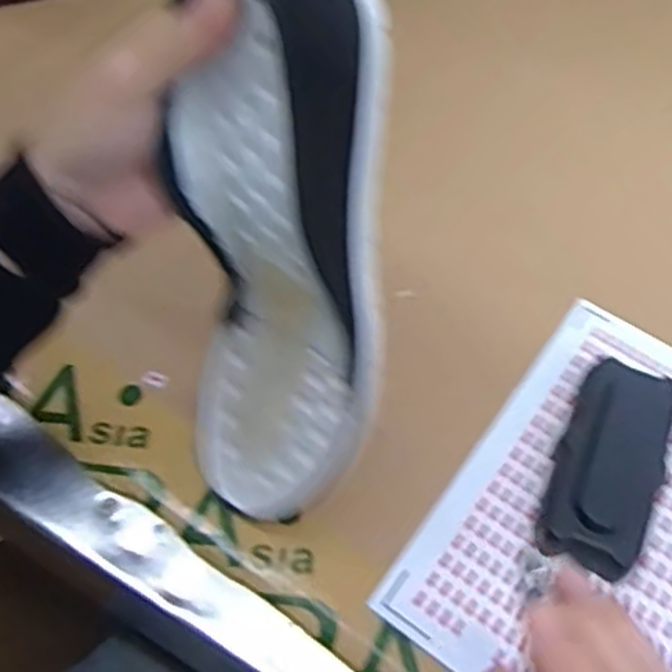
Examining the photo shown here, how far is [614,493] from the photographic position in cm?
38.1

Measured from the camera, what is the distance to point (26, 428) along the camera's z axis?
43.8 cm

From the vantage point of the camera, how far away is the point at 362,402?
1.098ft

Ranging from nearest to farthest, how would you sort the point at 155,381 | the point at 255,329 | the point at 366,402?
1. the point at 366,402
2. the point at 255,329
3. the point at 155,381

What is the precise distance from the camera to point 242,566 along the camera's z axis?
390 mm

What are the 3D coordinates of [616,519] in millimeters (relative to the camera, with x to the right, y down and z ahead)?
(129, 84, 374)

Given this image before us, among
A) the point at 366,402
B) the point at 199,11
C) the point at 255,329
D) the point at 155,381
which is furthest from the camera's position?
the point at 155,381

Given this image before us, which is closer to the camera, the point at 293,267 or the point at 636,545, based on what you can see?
the point at 293,267

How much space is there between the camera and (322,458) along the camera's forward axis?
352 millimetres

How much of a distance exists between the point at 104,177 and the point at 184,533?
181 mm

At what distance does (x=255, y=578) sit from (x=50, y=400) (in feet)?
0.483

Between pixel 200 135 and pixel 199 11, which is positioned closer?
pixel 199 11

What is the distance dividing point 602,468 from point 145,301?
50.9cm

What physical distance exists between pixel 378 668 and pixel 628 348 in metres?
0.215

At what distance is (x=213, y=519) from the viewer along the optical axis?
40.2 centimetres

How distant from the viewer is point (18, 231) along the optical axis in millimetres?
334

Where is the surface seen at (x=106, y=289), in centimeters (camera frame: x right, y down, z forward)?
(-21.8, -4.5, 77.1)

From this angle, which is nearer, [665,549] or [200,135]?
[200,135]

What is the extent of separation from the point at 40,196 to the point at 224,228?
0.075 meters

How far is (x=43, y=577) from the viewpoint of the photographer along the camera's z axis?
45.95 inches

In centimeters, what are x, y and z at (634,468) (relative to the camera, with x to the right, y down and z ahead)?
(14.3, 6.3, 39.0)

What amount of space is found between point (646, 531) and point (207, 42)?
0.297 meters

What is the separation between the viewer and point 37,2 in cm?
59.8
